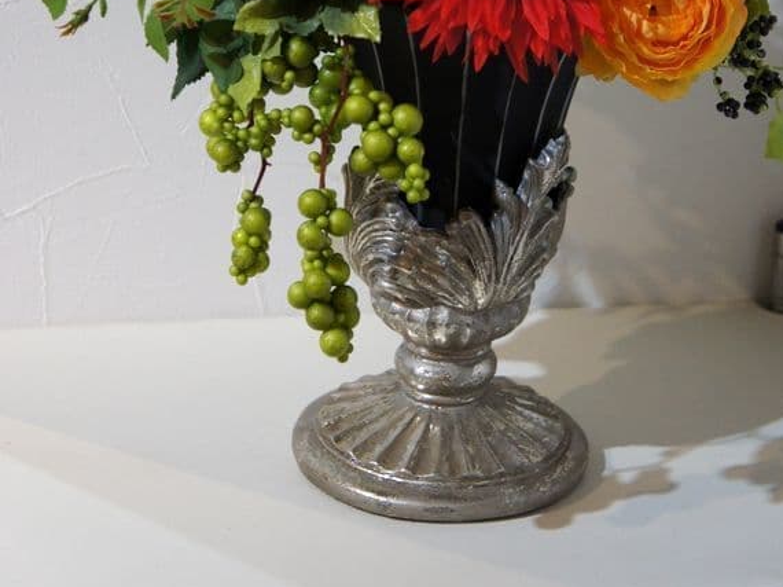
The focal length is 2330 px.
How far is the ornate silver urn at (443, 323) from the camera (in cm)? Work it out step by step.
Endpoints: (552, 140), (550, 506)
Physical size ≈ 16.8 cm
Size in the image = sqrt((552 - 550)^2 + (506 - 140)^2) = 366 px
Distance from the camera = focal length * physical size / size in the image = 2330 * 16.8 / 366 = 107.0 cm
